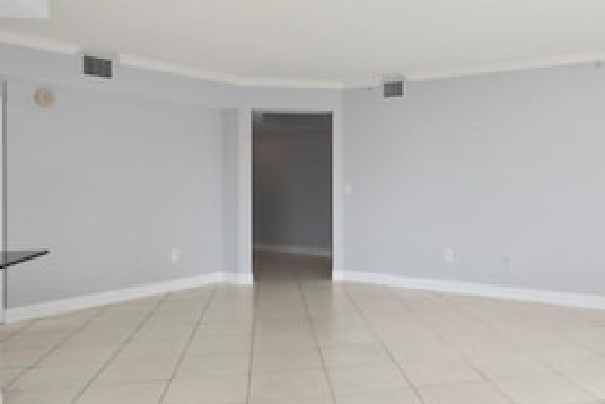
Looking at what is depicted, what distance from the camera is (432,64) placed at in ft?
19.1

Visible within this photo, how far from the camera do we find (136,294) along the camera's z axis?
647cm

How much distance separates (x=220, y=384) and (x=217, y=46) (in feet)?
10.3

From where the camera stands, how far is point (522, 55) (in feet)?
17.3

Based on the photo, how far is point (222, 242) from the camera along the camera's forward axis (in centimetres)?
728

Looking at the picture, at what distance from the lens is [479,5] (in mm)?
3880

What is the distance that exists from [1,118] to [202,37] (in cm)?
187

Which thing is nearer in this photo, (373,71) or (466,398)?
(466,398)

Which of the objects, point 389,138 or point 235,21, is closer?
point 235,21

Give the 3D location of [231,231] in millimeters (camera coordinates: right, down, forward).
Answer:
(-774, 344, 7239)

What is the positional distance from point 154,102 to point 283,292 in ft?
8.24

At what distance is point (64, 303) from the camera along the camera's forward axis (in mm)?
5887

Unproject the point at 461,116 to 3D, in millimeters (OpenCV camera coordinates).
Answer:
(1782, -949, 6058)

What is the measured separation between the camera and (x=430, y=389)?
335 cm

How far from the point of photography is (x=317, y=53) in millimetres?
5527

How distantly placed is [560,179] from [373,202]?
2307 mm

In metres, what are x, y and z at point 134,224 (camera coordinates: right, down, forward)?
(-1.68, 0.23, 6.48)

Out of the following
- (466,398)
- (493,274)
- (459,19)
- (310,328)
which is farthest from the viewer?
(493,274)

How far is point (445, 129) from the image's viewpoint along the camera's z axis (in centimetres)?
620

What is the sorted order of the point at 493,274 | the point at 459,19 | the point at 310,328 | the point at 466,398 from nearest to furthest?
the point at 466,398 → the point at 459,19 → the point at 310,328 → the point at 493,274

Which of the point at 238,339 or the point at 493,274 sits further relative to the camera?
the point at 493,274

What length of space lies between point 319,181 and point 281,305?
4299 mm

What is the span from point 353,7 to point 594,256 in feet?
10.8
